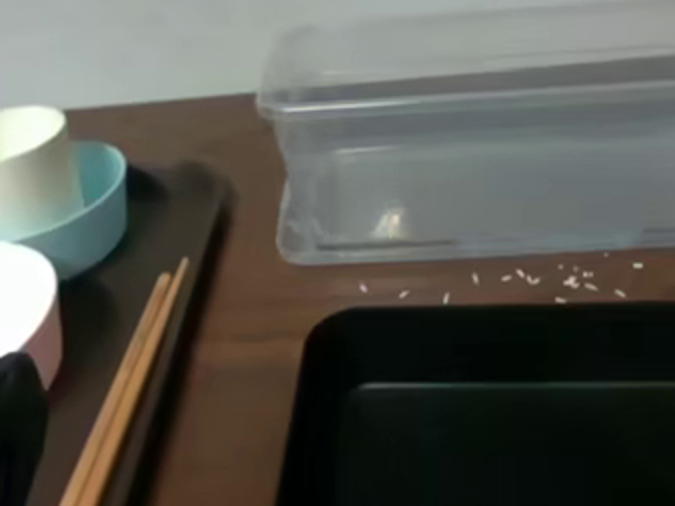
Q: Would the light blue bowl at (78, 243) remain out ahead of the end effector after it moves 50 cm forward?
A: no
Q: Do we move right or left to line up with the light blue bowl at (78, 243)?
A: left
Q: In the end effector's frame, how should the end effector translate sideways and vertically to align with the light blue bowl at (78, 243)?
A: left: 16.2 cm, down: 12.6 cm
